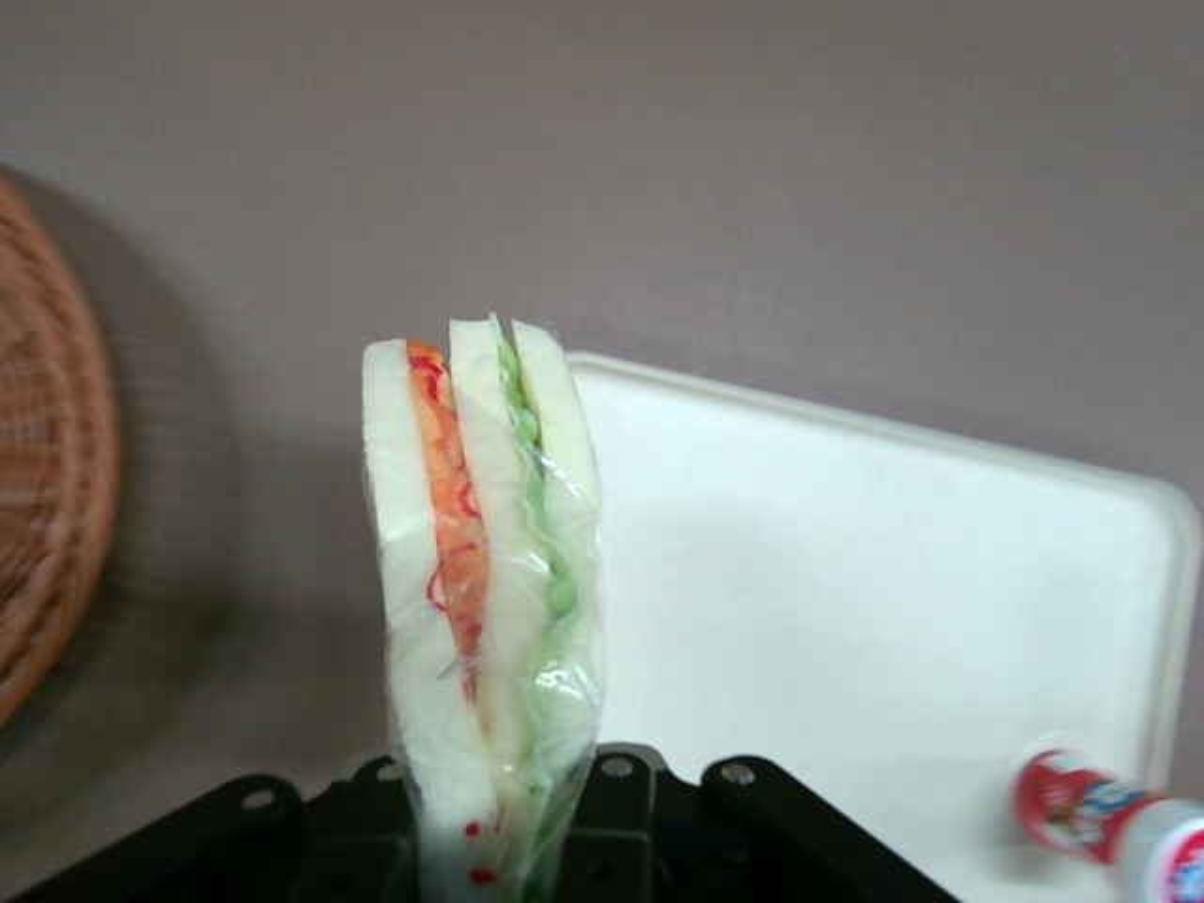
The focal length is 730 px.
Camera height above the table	34.8 cm
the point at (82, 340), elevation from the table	5.1 cm
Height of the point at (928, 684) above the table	0.0 cm
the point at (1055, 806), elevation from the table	2.4 cm
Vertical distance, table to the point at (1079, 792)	3.2 cm
